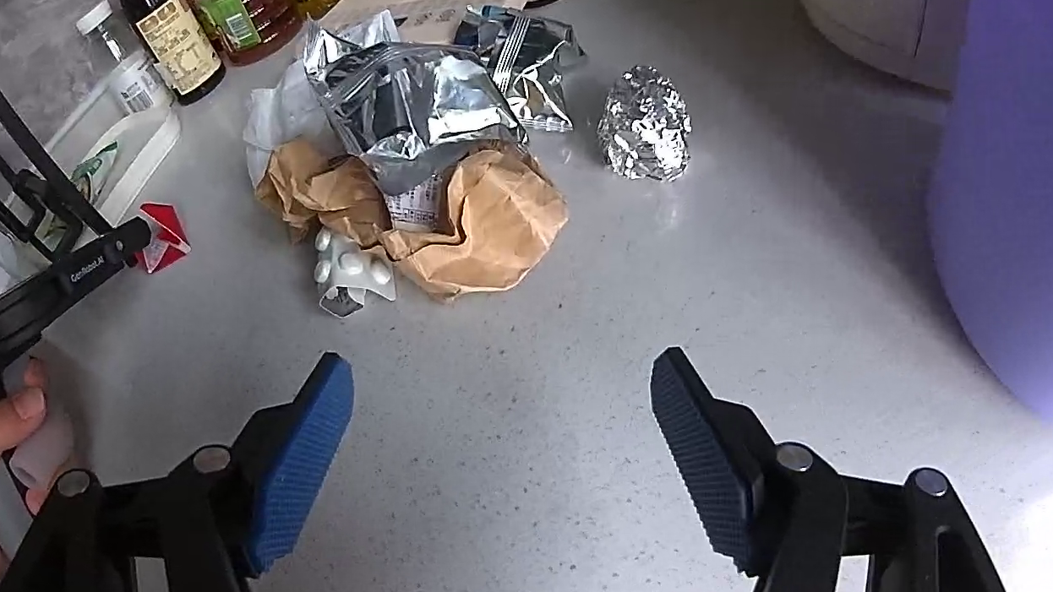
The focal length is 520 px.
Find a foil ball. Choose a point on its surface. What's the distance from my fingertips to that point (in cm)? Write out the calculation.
Where the fingertips would meet: pixel (504, 362), depth ≈ 12.9 cm
Foil ball: pixel (647, 126), depth ≈ 19.8 cm
Ahead = object depth - fingertip depth = 19.8 - 12.9 = 6.9 cm
Right of the fingertips ≈ 5.7 cm
Down from the fingertips ≈ -7.3 cm
Total distance = √(ahead² + right² + down²) = √(6.9² + 5.7² + (-7.3)²) = 11.5 cm
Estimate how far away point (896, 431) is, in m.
0.125
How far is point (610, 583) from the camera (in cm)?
12.5
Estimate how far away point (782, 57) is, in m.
0.256
